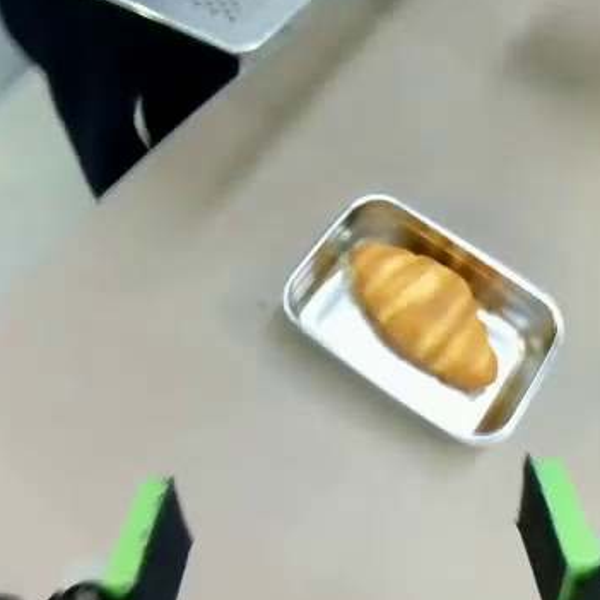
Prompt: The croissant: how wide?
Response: 7.2 centimeters

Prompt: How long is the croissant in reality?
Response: 12.5 centimeters

